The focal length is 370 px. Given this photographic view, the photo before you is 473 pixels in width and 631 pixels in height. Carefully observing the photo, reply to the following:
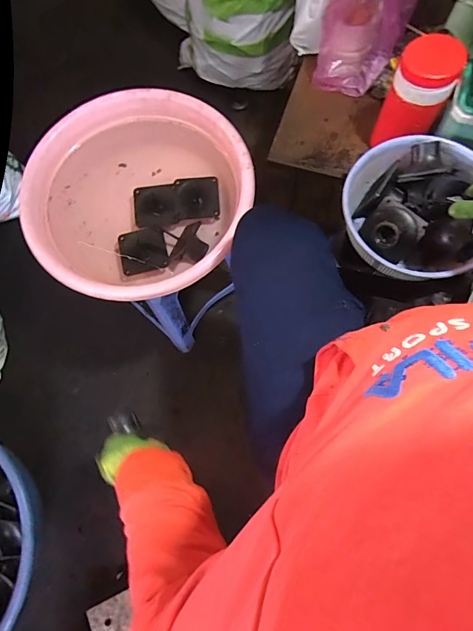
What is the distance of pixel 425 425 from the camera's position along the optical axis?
0.153 m

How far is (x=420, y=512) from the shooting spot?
117 mm

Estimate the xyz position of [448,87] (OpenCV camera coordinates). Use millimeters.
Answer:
(361, -389, 633)

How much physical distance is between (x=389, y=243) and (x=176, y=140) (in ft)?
1.605

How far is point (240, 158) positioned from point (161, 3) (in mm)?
1204

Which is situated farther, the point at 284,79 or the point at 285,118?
the point at 284,79

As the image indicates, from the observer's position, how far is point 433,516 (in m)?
0.113

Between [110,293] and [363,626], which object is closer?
[363,626]

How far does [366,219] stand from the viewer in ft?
2.283

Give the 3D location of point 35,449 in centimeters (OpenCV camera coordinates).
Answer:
(-58.6, 39.0, 108.5)

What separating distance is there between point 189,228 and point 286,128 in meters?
0.333

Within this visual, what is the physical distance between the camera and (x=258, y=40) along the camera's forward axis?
1136 millimetres

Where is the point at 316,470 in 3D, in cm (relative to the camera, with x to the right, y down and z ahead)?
(3.7, 7.2, 17.3)

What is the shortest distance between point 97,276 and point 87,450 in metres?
0.631

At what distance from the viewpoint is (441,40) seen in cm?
62.0

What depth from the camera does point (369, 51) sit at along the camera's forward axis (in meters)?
0.817

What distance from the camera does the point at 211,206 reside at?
2.587 feet

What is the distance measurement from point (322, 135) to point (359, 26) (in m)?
0.212

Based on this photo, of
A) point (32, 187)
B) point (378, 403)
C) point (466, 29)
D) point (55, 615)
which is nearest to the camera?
point (378, 403)

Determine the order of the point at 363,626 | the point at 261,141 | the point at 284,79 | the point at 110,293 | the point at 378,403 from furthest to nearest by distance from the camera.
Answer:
1. the point at 261,141
2. the point at 284,79
3. the point at 110,293
4. the point at 378,403
5. the point at 363,626

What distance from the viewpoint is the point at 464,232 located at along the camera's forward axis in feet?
1.964

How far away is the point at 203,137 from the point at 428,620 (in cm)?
82.4
